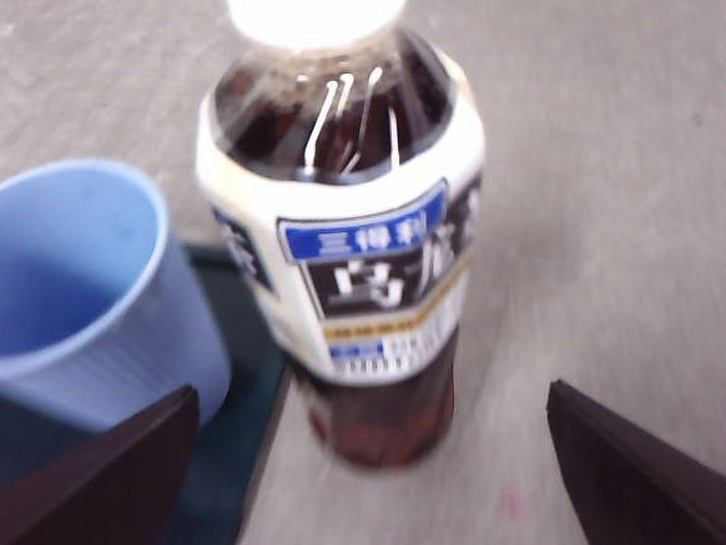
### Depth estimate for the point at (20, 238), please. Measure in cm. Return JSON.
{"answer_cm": 21.1}

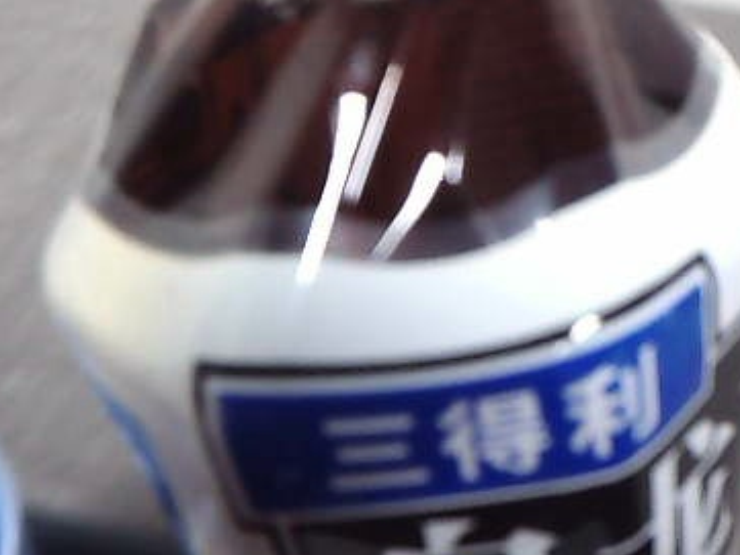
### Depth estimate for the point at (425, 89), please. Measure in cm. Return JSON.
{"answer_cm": 6.4}

